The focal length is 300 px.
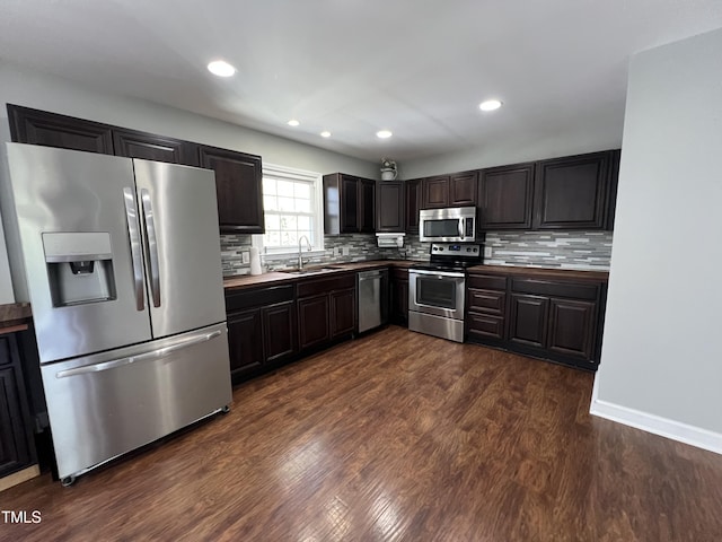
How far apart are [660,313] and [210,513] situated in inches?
115

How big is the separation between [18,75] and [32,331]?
1.70 metres

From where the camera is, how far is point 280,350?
3.00 metres

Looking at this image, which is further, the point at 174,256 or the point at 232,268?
the point at 232,268

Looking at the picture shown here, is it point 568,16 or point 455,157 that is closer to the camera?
point 568,16

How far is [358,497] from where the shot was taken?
156 cm

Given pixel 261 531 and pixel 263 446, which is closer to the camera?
pixel 261 531

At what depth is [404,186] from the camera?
14.7 feet

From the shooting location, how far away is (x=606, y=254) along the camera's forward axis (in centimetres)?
327

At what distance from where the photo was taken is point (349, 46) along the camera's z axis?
1.81 m

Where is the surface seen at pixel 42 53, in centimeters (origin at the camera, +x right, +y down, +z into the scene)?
(-195, -133, 183)

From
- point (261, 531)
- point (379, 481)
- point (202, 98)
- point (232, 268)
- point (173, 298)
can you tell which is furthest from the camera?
point (232, 268)

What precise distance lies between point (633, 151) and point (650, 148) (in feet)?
0.26

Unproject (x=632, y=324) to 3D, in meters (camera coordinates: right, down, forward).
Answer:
(1.89, 0.37, 2.08)

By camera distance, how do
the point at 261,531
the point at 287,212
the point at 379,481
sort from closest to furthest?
the point at 261,531 < the point at 379,481 < the point at 287,212

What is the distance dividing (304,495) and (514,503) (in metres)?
1.08

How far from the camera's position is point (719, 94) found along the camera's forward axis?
5.62 ft

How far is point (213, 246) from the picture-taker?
2.15m

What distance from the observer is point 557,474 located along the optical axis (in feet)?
5.50

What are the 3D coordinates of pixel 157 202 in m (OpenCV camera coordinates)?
(-1.27, -0.42, 1.86)

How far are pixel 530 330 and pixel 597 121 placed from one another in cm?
232

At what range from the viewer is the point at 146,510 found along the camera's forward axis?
4.91 ft

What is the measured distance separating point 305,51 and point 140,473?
271 centimetres
